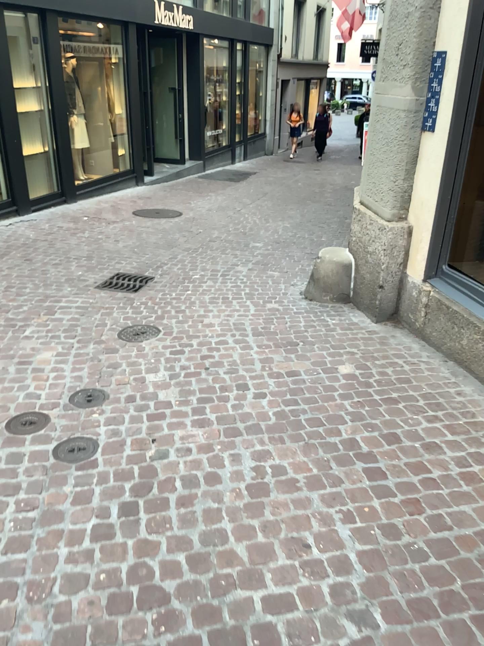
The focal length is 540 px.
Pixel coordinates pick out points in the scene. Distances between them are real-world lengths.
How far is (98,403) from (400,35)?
2853 mm

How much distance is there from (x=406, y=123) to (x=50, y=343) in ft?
8.87

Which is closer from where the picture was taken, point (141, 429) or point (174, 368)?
point (141, 429)

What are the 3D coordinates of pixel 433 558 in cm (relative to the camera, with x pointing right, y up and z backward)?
(67, -83, -187)

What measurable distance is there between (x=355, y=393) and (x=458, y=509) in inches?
37.1

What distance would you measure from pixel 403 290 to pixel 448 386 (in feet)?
3.18

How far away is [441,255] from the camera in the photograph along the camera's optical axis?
3.45 m

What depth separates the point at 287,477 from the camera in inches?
89.6

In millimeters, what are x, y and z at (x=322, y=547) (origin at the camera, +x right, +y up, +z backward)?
(288, -816, -1906)

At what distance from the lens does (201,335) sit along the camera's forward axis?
3.69 meters

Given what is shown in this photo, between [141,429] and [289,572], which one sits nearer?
[289,572]

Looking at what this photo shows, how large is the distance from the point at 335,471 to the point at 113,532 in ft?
3.07

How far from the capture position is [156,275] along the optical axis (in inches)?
196

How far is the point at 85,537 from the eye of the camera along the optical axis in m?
1.96

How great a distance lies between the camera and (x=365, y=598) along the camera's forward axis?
5.63ft

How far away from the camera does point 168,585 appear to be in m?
1.76

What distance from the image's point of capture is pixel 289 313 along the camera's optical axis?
408 cm

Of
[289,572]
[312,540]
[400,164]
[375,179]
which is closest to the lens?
[289,572]

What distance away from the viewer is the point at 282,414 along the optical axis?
2756 mm

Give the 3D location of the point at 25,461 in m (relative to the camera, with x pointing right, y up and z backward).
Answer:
(-0.95, -0.64, -2.37)

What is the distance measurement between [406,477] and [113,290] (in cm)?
305

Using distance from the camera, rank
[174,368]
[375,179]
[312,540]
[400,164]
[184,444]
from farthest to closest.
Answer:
[375,179] → [400,164] → [174,368] → [184,444] → [312,540]
